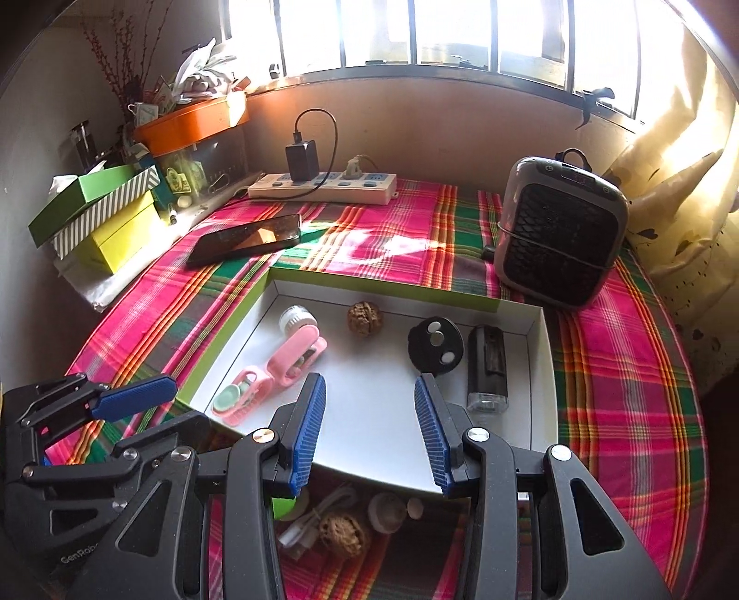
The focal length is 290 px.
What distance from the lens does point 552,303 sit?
231mm

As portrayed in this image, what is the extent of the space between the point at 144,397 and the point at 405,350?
0.613ft

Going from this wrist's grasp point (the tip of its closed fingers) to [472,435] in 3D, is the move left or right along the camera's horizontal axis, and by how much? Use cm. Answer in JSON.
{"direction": "right", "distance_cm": 3.1}

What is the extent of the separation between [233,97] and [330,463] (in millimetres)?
633

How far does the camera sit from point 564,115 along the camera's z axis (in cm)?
30.1

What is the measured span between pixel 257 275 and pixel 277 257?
36 mm

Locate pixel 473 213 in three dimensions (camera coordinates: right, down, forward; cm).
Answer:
(15.5, -14.1, 38.1)

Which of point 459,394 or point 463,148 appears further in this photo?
point 463,148

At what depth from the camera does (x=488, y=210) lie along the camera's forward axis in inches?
15.23

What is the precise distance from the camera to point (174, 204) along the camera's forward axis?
0.51 m

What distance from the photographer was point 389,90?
1.307ft

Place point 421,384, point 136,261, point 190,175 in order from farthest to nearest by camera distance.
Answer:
point 190,175
point 136,261
point 421,384

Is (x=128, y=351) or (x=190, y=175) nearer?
(x=128, y=351)

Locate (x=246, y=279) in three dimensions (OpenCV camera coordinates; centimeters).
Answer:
(-13.4, -3.3, 29.5)

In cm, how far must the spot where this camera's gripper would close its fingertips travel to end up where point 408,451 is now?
6.8

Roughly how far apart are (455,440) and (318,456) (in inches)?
4.72

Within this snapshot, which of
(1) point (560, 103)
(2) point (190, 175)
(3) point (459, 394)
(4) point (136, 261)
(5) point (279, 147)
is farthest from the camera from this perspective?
(5) point (279, 147)

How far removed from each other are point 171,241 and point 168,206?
0.20m

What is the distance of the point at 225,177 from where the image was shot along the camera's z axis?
528mm

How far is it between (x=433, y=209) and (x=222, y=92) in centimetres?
47.1

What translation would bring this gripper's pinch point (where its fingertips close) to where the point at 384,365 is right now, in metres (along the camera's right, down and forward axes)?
(0.012, 0.005, 0.081)

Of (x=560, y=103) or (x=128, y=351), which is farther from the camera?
(x=560, y=103)

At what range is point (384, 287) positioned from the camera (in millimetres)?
227

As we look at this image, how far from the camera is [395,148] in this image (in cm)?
47.2

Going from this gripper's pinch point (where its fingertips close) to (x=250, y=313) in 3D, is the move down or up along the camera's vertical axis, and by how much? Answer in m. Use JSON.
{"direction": "up", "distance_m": 0.033}

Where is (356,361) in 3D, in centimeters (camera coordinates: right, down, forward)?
(-0.8, 4.0, 21.4)

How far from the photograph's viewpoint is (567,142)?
0.33m
